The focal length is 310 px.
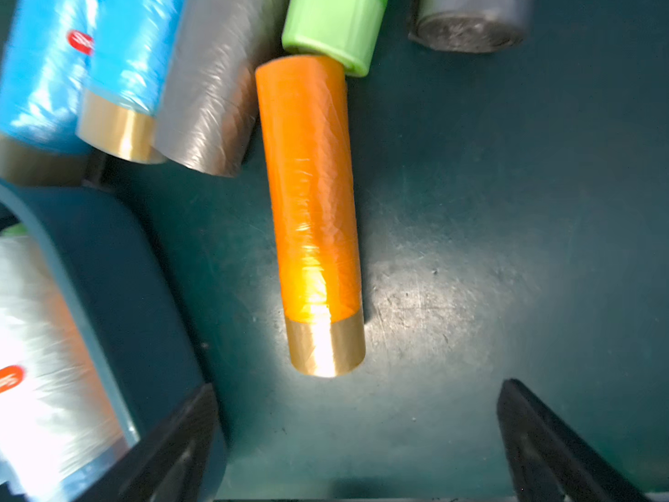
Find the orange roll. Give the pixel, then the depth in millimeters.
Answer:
(309, 199), 151 millimeters

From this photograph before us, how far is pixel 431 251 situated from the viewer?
0.589 ft

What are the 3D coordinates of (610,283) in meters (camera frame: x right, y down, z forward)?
(0.148, 0.016, 0.162)

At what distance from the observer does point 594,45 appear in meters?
0.140

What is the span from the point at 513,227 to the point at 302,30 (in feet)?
0.464

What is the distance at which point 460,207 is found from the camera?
17.0 centimetres

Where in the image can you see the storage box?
[105,238]

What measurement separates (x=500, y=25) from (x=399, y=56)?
0.178ft

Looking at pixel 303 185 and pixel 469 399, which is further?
pixel 469 399

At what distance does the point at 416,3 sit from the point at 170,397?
0.236 metres

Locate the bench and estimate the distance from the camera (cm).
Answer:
(522, 210), 16.3 cm

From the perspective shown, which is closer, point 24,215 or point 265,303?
point 24,215

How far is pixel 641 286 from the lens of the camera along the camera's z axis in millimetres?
159

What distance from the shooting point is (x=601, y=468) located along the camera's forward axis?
0.065m

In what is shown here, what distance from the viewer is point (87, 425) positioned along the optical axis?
0.159 metres

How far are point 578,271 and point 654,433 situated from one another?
9.9cm

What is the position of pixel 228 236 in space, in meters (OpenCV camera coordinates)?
(-0.070, -0.010, 0.207)

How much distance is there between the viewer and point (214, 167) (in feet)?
0.540

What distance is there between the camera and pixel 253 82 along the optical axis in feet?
0.514
